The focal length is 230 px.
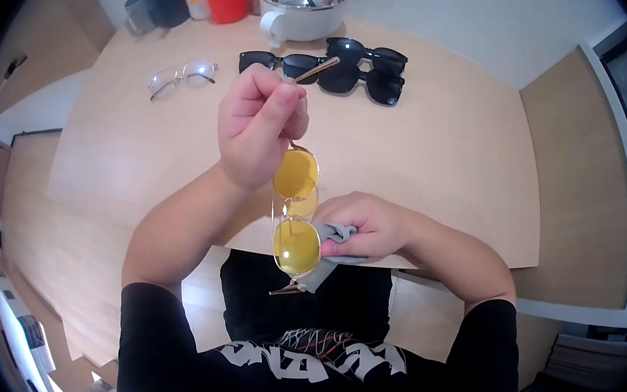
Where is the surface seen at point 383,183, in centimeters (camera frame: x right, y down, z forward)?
(10.2, -1.8, 32.9)

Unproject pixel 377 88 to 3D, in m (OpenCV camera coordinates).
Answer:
(0.104, -0.177, 0.341)

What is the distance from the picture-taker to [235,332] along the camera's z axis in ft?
1.55

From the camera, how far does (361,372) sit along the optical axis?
8.50 inches

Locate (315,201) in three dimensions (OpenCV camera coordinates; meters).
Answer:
(0.002, 0.007, 0.317)

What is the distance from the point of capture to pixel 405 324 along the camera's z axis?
978 millimetres

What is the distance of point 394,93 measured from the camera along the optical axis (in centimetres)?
34.7

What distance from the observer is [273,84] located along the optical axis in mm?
155

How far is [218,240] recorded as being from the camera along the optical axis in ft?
0.91

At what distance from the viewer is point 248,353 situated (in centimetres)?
24.7

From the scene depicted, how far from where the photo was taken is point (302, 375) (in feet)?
0.72

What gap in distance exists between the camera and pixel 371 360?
228mm

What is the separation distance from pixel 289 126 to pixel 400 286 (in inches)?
44.00
